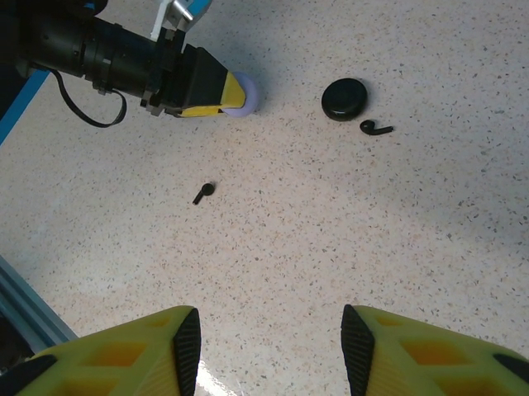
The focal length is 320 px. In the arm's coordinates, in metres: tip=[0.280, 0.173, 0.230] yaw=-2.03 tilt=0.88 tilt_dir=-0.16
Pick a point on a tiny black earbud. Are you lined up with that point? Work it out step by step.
Tiny black earbud: pixel (368, 125)
Where the gripper would land if lowered vertically: (353, 324)
Error right in the picture ≈ 0.036 m
Error up in the picture ≈ 0.192 m
Picture right, in the arm's axes = (cos(yaw), sin(yaw)) = (cos(-2.03), sin(-2.03)) = (-0.443, -0.896)
Picture up, in the arm's axes = (-sin(yaw), cos(yaw)) = (0.896, -0.443)
Move = error right × picture right + error up × picture up = 0.036 × (-0.443, -0.896) + 0.192 × (0.896, -0.443) = (0.156, -0.117) m
Target = tip + move = (0.280, 0.173) + (0.156, -0.117) = (0.436, 0.056) m
Distance to move = √(0.156² + (-0.117)²) = 0.195 m
Lined up (within 0.02 m)? 0.195 ≥ 0.02, so no
